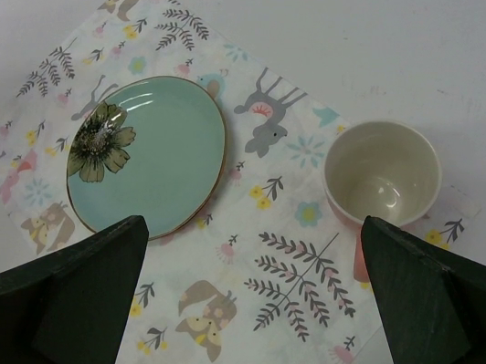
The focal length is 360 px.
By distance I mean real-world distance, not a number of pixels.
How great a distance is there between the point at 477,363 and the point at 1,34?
2.337ft

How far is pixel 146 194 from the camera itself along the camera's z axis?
403mm

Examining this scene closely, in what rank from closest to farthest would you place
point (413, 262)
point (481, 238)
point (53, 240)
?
point (413, 262), point (481, 238), point (53, 240)

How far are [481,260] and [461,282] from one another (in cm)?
27.9

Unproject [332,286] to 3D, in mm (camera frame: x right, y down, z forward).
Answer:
(81, 95, 328)

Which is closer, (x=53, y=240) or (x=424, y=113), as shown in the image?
(x=424, y=113)

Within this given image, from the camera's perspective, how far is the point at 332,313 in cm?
32.1

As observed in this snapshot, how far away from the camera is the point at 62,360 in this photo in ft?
0.289

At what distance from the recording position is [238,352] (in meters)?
0.333

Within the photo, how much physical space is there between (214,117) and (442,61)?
0.815ft

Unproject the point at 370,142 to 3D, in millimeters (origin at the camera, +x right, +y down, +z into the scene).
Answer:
(101, -32, 282)

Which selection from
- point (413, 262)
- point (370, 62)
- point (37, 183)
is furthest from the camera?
point (37, 183)

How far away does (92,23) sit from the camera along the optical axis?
52.0cm

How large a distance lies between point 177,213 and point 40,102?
28.1 centimetres

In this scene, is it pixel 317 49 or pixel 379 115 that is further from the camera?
pixel 317 49

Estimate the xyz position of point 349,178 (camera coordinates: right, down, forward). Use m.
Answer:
(0.098, -0.003, 0.330)

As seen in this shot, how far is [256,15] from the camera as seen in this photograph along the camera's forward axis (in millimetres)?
446

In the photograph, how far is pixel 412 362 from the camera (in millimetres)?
100

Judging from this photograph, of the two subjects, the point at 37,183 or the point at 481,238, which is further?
the point at 37,183

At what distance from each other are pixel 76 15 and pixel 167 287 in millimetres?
430

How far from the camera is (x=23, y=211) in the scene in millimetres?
448

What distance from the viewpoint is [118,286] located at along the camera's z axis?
122 millimetres

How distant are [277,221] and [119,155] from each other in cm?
20.6
